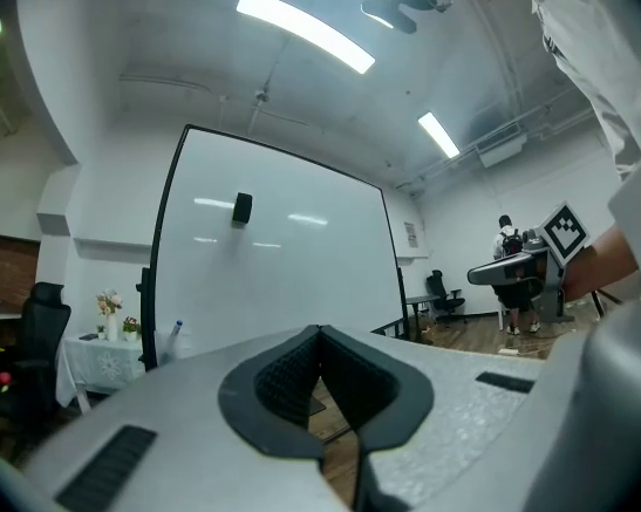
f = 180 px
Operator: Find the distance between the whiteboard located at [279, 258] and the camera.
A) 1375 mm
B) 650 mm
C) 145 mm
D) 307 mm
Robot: B
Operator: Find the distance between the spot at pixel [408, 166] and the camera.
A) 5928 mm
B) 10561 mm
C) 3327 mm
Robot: C
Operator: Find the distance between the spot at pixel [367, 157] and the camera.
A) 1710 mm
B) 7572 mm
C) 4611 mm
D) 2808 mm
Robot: D
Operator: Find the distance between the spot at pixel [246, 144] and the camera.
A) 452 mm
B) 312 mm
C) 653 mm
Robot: C
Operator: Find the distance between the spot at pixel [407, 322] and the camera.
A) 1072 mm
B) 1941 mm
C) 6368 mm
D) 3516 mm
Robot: A
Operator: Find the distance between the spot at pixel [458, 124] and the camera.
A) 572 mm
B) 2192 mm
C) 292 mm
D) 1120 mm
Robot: B
